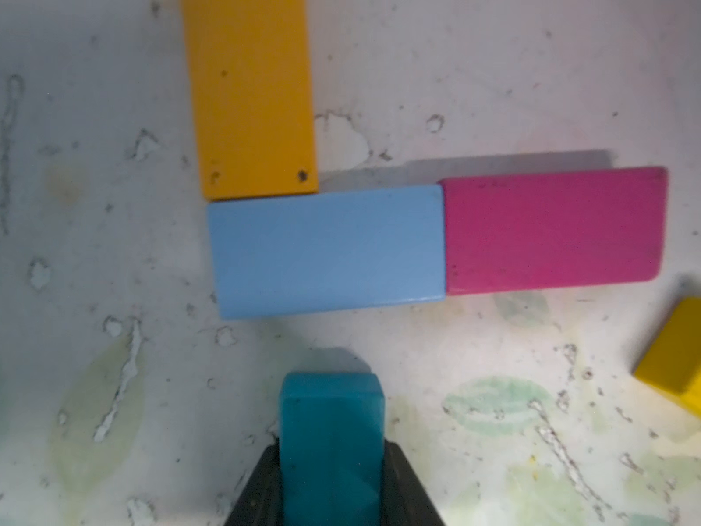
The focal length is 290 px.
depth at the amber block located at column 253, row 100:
69 millimetres.
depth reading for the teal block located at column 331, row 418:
76 millimetres.
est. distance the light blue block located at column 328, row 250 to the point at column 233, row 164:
30 millimetres.
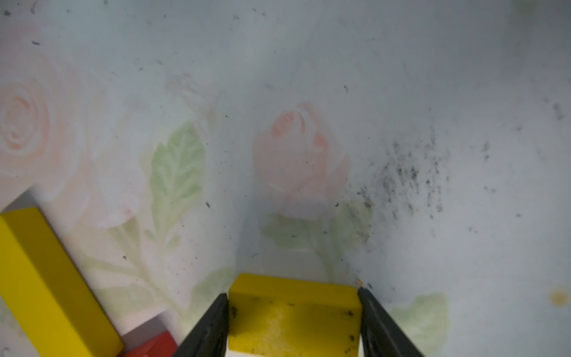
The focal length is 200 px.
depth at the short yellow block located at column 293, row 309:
83 millimetres.
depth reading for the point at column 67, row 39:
100 millimetres.
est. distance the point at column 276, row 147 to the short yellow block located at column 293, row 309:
66 millimetres.
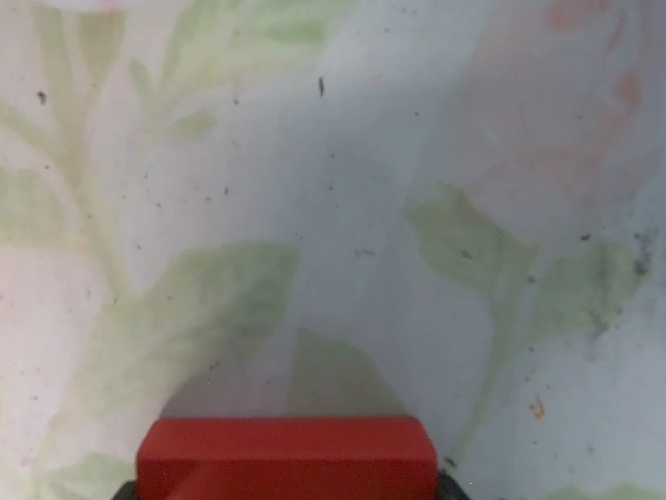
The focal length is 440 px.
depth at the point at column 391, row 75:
91 millimetres.
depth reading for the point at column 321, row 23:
88 millimetres.
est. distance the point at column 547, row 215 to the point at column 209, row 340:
77 millimetres.
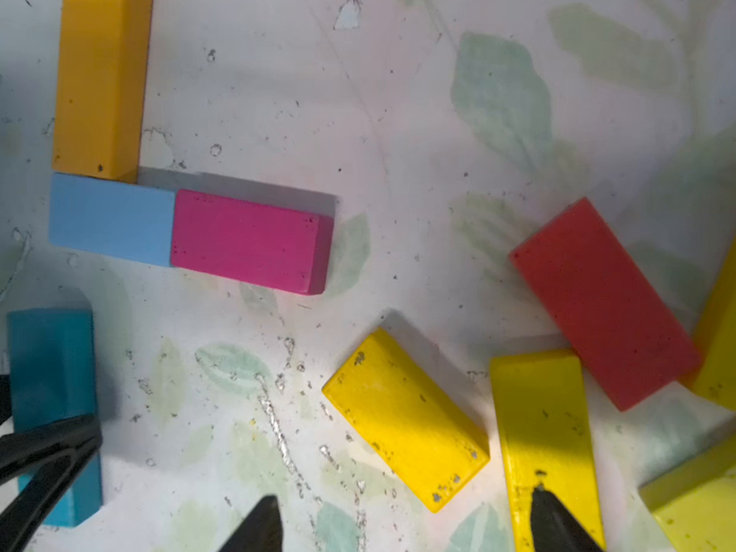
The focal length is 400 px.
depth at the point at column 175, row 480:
192 millimetres.
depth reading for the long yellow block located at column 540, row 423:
133 millimetres.
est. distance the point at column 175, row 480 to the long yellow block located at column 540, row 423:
163 millimetres.
